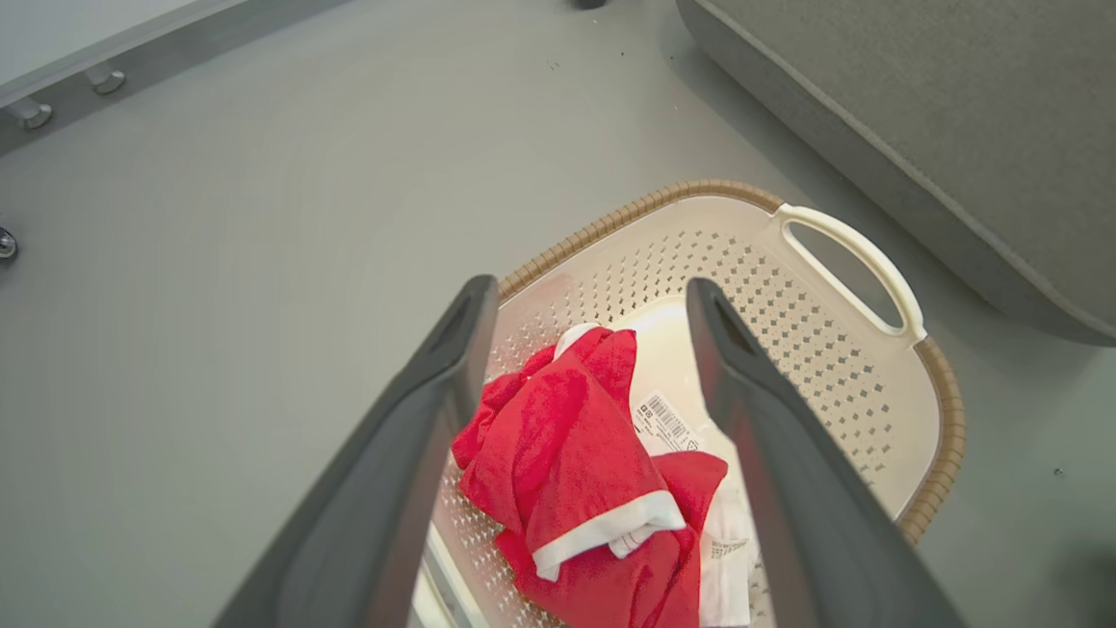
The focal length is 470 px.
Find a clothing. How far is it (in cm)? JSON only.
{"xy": [568, 456], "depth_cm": 27.8}
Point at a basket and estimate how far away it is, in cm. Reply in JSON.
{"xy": [943, 416], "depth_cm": 25.9}
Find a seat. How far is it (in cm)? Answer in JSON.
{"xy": [924, 59], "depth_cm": 33.0}
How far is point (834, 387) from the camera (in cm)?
33.9
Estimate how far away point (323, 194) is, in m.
0.487
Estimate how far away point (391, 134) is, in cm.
52.4
